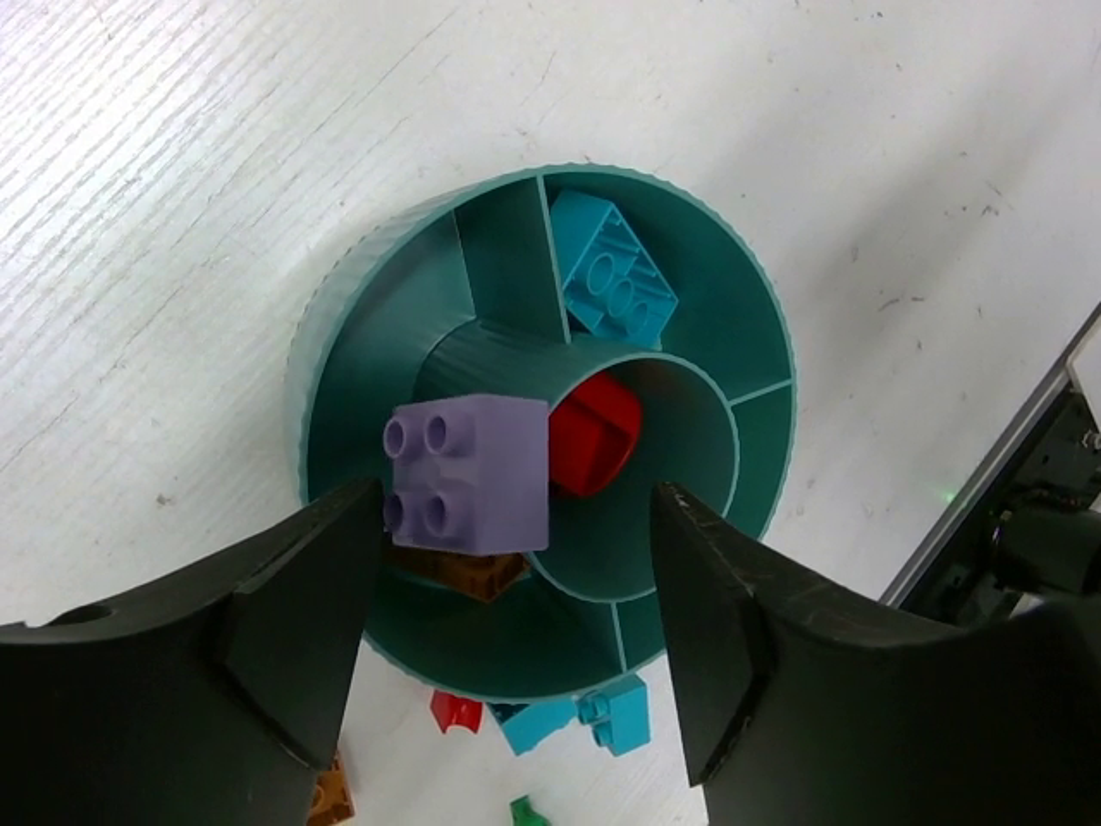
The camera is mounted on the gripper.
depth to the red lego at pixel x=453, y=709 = 28.0 cm.
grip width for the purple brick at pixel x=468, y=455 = 3.4 cm.
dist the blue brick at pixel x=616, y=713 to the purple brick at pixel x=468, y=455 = 21.1 cm.
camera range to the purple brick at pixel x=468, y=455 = 13.1 cm.
